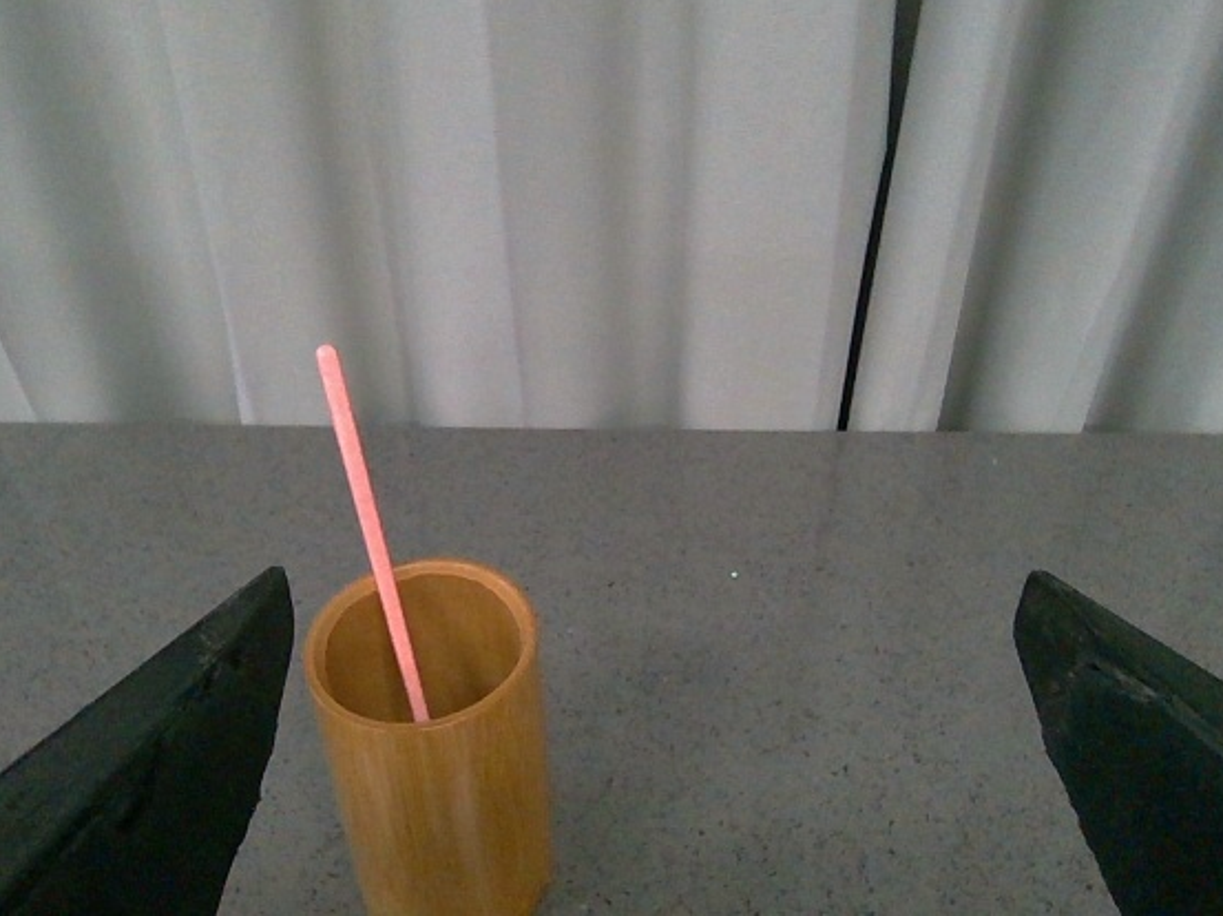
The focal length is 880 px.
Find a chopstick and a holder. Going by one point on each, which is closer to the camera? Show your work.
Chopstick: at (368, 521), depth ≈ 31.6 cm
Holder: at (427, 751), depth ≈ 27.2 cm
Compare the depths: 27.2 < 31.6
Closer: holder
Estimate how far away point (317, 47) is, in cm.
55.3
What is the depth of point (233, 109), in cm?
54.7
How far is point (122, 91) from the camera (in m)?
0.588
